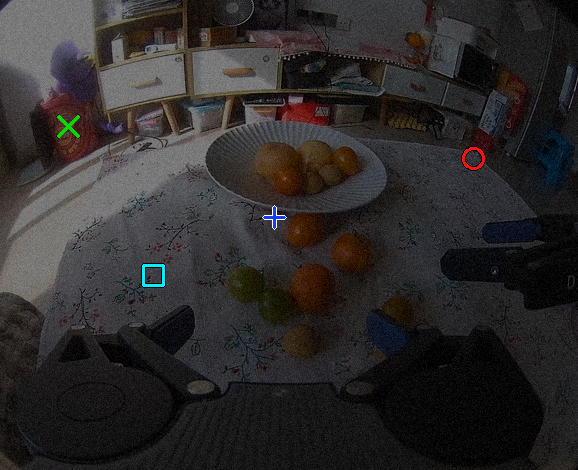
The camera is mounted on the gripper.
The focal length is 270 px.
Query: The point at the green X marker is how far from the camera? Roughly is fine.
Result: Around 83 centimetres
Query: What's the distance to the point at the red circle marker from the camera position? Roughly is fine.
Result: Around 47 centimetres
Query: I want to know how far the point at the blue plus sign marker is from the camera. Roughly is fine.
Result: Around 27 centimetres
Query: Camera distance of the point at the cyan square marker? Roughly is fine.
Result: Around 21 centimetres
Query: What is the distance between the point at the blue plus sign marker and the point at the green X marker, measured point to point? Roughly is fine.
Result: Around 122 centimetres
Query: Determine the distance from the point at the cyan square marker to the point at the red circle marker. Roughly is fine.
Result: Around 64 centimetres
